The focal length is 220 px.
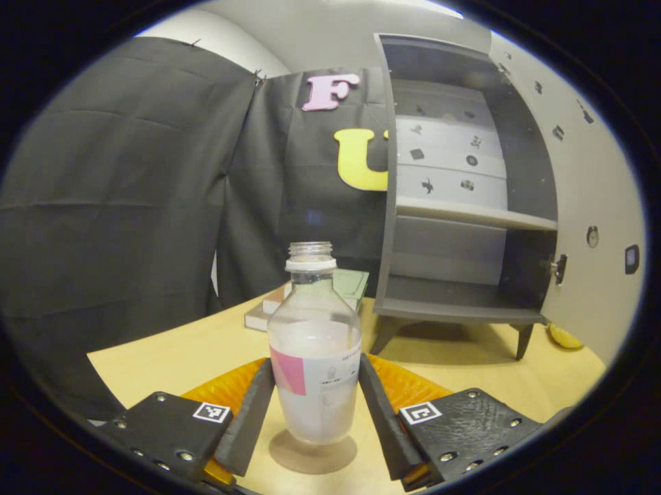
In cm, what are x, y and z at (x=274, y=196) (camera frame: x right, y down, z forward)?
(-24.8, -25.7, 93.6)

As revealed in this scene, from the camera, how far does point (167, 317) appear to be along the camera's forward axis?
28.35 inches

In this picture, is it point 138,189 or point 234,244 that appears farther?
point 234,244

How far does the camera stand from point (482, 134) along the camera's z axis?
20.71 inches

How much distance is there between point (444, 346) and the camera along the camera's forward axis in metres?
0.455

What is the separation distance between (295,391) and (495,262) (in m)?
0.703

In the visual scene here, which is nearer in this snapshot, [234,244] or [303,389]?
[303,389]

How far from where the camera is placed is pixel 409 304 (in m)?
0.417

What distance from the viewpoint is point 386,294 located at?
1.558 feet

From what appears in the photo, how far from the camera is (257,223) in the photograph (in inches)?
38.09

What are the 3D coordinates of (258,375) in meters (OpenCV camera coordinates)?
(-0.042, 0.088, 0.106)

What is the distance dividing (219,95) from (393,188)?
3.686 feet

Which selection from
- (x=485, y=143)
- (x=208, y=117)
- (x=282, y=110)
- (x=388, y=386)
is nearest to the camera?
(x=388, y=386)

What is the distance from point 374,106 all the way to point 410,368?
115.0cm

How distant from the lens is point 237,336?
0.458m

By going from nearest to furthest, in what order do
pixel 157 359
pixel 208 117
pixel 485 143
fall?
pixel 157 359 < pixel 485 143 < pixel 208 117

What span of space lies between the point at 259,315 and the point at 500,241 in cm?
75.3

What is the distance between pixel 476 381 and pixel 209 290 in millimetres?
1111

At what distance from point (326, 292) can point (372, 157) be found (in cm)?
84.2

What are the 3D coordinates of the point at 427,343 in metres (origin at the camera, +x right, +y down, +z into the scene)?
(0.250, 0.274, 0.473)

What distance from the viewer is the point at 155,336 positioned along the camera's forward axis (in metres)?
0.352

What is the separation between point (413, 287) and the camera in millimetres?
529

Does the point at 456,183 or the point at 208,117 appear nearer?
the point at 456,183
